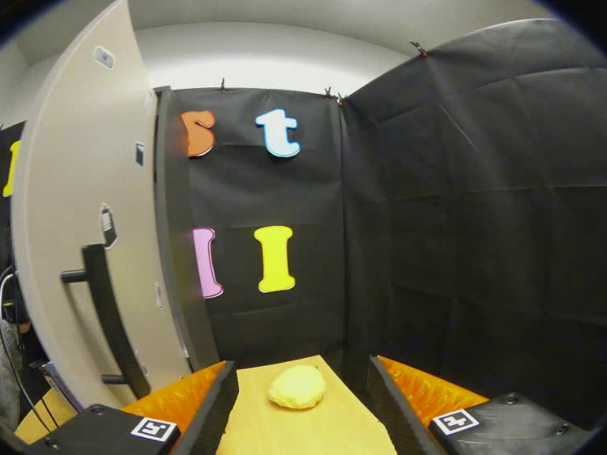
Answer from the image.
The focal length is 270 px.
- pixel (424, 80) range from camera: 693 millimetres
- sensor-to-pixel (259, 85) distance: 1033 millimetres
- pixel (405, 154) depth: 817 millimetres
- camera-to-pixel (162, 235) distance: 369 millimetres
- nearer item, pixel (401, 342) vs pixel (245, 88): pixel (401, 342)
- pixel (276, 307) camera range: 953 millimetres
